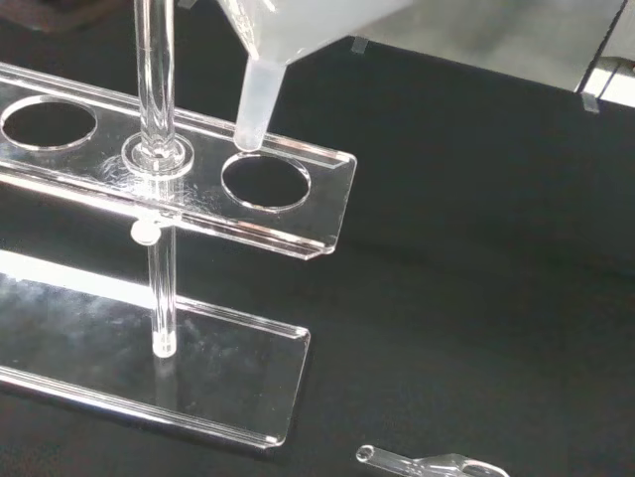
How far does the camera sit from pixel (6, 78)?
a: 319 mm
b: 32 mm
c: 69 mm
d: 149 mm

a

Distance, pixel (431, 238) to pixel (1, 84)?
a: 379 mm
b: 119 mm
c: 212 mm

a

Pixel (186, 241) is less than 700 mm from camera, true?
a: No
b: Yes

b

